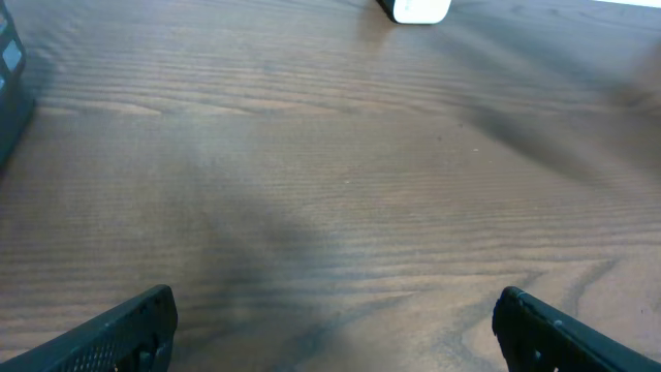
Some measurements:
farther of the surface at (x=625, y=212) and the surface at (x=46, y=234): The surface at (x=625, y=212).
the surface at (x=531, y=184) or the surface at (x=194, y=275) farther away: The surface at (x=531, y=184).
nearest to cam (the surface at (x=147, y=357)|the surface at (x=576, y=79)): The surface at (x=147, y=357).
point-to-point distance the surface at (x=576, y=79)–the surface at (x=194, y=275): 20.8 inches.
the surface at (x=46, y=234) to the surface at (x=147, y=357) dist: 6.6 inches.
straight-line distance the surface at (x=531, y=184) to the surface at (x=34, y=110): 16.4 inches.
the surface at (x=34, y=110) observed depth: 9.9 inches.
